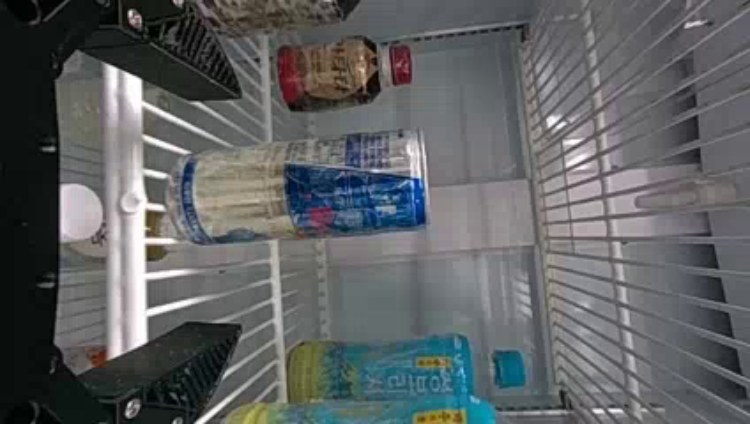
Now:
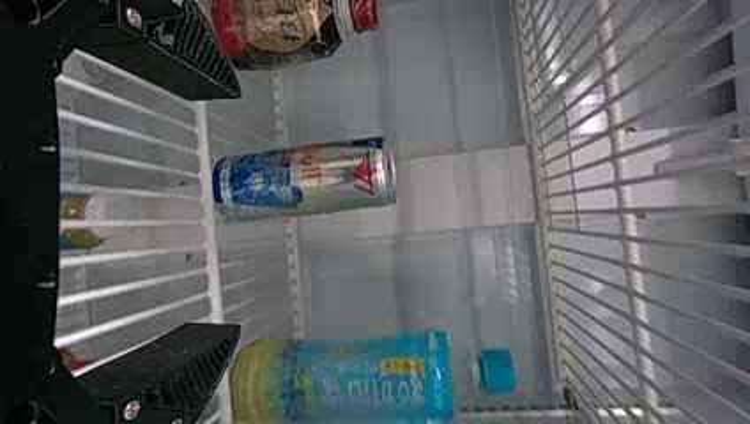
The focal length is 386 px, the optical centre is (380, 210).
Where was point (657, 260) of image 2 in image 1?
[639, 278]
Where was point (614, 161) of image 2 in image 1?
[604, 199]
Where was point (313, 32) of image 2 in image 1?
[361, 85]
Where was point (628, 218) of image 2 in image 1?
[615, 244]
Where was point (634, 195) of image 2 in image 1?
[620, 226]
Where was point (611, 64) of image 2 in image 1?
[602, 125]
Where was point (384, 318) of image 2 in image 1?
[401, 329]
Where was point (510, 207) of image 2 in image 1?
[513, 232]
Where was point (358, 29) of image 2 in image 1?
[395, 82]
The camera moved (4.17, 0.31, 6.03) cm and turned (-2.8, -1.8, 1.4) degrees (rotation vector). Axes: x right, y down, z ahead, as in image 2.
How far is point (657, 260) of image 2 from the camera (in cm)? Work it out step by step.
In image 1: (639, 278)
Lens distortion: small
Corrected for the turn = (639, 278) rotated by (2.8, 1.8, -1.4) degrees = (656, 253)
Parallax in y = 253 - 260 = -7 px, too small to triangulate
Depth by eye: about 40.2 cm
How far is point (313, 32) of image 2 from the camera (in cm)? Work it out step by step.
In image 1: (361, 85)
Lens distortion: small
Corrected for the turn = (361, 85) rotated by (2.8, 1.8, -1.4) degrees = (370, 64)
Parallax in x = 370 - 313 = 57 px
Pixels from centre = 370 - 380 = -10 px
Depth = (focal length * move right - pixels from centre * move ahead) / parallax = (386 * 4.17 - (-10) * 6.03) / 57 = (1609.62 - (-60.3)) / 57 = 1669.92 / 57 = 29.3 cm
